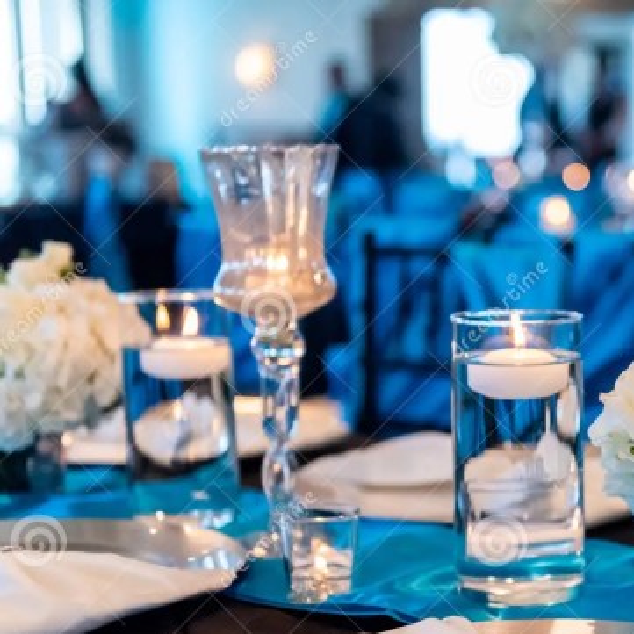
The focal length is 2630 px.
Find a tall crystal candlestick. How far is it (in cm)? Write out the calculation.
Location: (274, 273)
Endpoints: (267, 554), (271, 146)
Size in pixels = √((271 − 267)² + (554 − 146)²) = 408 px
Real size ≈ 27.1 cm
Distance = focal length × real size ÷ size in pixels = 2630 × 27.1 ÷ 408 = 174.7 cm
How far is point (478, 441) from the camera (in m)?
1.60
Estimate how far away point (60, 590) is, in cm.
152.8
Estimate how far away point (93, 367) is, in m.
1.91
